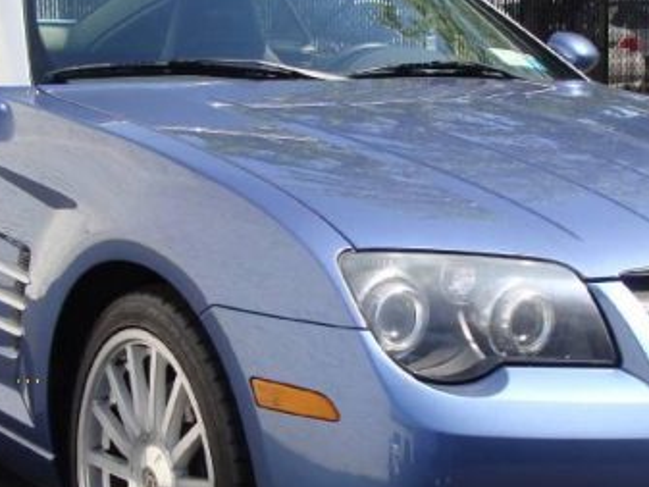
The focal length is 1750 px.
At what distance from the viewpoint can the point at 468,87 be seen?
4.58m

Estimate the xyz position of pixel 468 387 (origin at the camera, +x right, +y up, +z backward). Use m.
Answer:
(0.25, -0.25, -2.97)

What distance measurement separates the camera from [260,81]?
14.4 ft

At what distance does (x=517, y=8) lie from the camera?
18676 millimetres

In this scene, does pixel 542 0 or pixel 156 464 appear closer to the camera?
pixel 156 464

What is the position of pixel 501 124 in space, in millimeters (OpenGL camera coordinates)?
(410, 276, -4036)

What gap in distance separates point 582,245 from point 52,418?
133 cm

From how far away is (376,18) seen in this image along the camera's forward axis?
485 centimetres

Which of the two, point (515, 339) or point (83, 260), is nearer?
point (515, 339)

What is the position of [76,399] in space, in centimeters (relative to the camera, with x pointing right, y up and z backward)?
(-53, -33, -375)

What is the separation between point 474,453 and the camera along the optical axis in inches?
115

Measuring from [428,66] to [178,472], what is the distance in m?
1.69

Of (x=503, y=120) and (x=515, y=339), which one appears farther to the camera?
(x=503, y=120)

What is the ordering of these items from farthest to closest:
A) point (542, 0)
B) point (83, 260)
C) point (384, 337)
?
1. point (542, 0)
2. point (83, 260)
3. point (384, 337)

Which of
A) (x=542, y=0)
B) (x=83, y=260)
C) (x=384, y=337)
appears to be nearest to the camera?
(x=384, y=337)

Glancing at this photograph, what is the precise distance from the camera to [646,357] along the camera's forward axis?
3.03 metres

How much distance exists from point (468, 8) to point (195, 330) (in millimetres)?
2199

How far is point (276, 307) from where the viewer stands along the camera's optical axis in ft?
10.3

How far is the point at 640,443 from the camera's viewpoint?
295 cm

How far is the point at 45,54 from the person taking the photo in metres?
4.39

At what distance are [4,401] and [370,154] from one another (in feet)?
3.57

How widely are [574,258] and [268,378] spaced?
0.59 metres

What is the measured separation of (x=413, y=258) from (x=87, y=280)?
2.95ft
